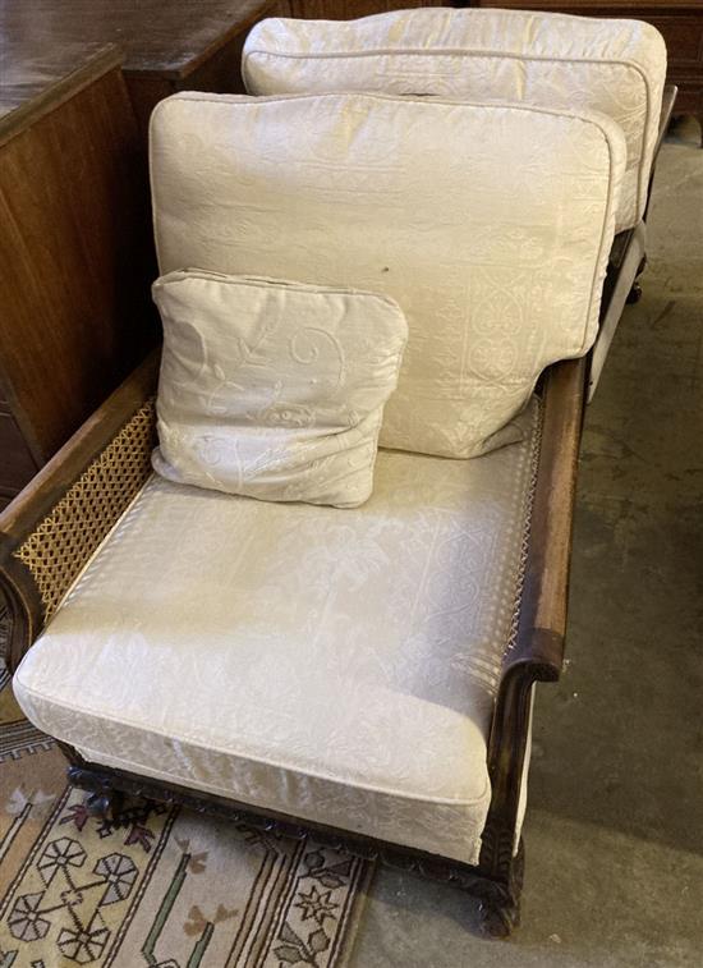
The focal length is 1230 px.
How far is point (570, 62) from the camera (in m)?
1.583
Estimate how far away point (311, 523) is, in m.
1.611
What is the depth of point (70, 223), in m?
1.673
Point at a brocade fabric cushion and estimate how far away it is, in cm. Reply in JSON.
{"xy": [302, 646], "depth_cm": 147.1}
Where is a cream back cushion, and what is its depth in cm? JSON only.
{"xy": [408, 232], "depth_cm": 154.9}
